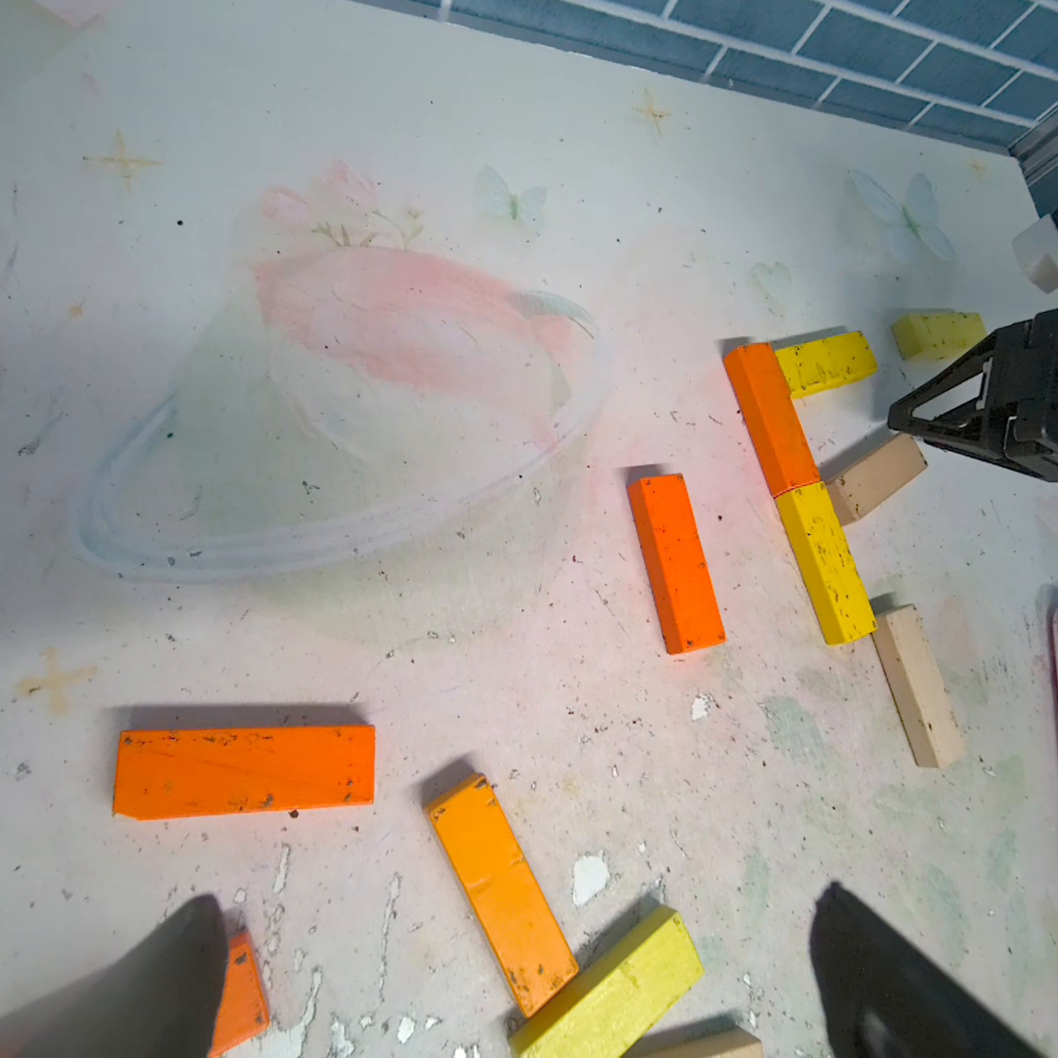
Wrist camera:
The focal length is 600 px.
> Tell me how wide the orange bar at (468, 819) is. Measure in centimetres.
2.7
